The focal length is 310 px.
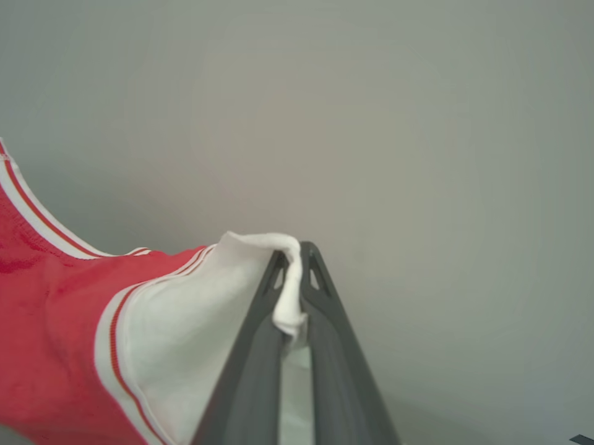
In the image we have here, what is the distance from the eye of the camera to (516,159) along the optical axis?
0.272m

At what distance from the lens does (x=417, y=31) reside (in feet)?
0.799

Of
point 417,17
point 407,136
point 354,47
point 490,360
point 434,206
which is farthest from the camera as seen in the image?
point 490,360

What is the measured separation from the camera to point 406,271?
36.3 cm

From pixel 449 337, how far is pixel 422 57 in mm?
334

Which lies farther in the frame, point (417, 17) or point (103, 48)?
point (103, 48)

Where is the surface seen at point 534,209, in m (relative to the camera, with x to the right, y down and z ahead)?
(0.226, -0.012, 0.290)

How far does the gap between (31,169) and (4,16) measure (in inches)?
8.66

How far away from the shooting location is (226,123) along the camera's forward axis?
328 mm

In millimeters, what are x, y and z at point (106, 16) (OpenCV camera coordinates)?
(-200, -217, 303)

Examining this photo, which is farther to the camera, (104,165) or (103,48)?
(104,165)

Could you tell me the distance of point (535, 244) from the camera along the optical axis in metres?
0.306

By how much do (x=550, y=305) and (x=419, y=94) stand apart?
0.909 ft

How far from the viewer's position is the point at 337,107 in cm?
29.0

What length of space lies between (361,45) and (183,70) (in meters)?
0.182

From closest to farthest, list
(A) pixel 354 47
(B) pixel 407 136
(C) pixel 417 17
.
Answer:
(C) pixel 417 17, (A) pixel 354 47, (B) pixel 407 136

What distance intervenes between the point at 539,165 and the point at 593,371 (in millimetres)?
294

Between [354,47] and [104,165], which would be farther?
[104,165]

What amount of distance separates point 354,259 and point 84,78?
394 mm

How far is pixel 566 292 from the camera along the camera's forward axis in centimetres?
32.3

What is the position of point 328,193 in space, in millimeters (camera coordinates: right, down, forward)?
(36, -32, 338)

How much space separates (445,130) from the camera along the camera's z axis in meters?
0.275

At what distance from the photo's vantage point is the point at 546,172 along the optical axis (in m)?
0.271
